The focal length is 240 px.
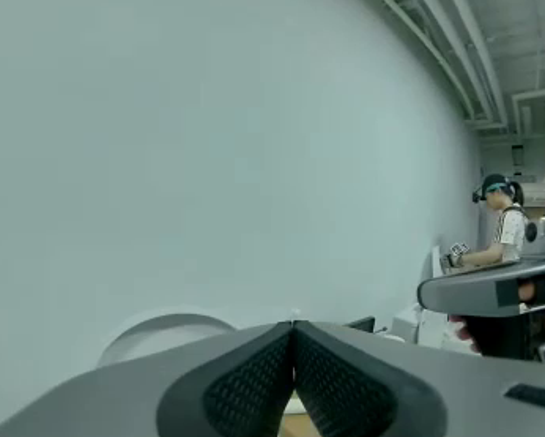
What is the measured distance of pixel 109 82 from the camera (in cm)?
45.3

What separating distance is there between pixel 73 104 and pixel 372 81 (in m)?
1.195

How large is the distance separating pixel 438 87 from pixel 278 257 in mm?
2104

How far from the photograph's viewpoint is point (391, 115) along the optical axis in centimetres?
111.0

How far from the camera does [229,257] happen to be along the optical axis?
2.162ft

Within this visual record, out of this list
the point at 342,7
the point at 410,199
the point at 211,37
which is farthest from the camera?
the point at 410,199

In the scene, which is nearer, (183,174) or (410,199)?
(183,174)

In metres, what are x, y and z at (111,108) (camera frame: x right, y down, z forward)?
(-0.379, -0.251, 0.465)

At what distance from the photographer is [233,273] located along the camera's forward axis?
671 millimetres

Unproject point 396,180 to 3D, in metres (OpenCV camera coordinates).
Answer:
(0.651, -0.197, 1.148)

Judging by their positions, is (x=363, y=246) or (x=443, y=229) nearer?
(x=363, y=246)

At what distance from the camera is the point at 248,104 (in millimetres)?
657

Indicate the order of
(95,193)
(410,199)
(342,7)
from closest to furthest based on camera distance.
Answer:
(95,193) < (342,7) < (410,199)

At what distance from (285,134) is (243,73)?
0.232 meters

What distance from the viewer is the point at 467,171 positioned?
2.156m

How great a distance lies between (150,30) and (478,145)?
3.917 m

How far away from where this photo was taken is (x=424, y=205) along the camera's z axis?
1.390 m

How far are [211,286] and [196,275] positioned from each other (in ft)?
0.186

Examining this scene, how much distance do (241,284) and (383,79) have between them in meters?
1.214

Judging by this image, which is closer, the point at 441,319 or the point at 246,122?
the point at 246,122

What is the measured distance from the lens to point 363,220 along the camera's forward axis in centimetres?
98.9

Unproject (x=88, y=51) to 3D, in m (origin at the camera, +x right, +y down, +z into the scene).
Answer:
(-0.443, -0.388, 0.413)

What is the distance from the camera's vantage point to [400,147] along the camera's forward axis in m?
1.173
